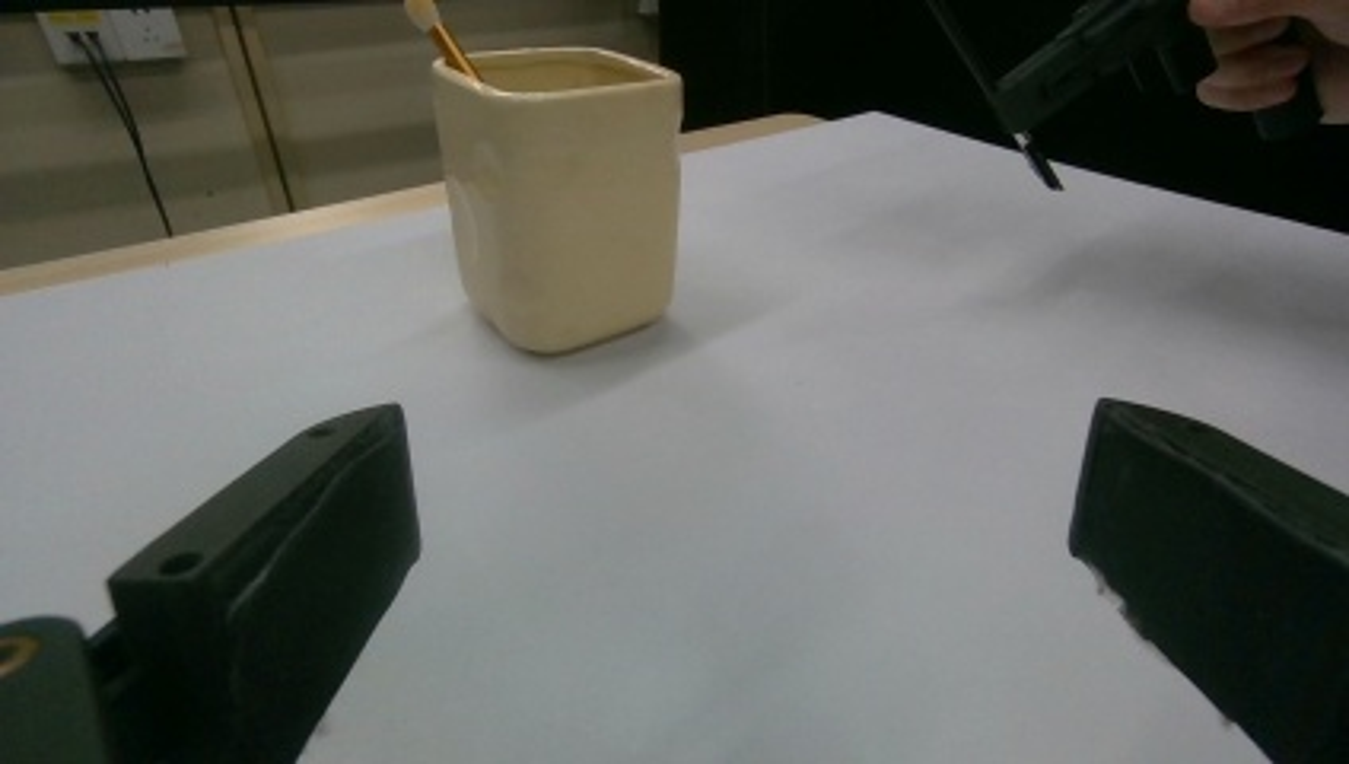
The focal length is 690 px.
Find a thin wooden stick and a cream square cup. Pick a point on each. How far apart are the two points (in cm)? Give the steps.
Thin wooden stick: pixel (437, 36), depth ~ 27.0 cm
Cream square cup: pixel (561, 198), depth ~ 25.7 cm
Offset across the image ~ 8.5 cm
Depth offset = 27.0 - 25.7 = 1.3 cm
Straight-line distance = sqrt(offset across the image**2 + depth offset**2) = sqrt(8.5**2 + 1.3**2) = 8.6 cm
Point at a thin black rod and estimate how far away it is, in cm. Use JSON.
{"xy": [975, 58], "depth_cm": 33.1}
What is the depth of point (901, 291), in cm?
36.7
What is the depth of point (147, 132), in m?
1.14
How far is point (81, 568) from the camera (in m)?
0.20
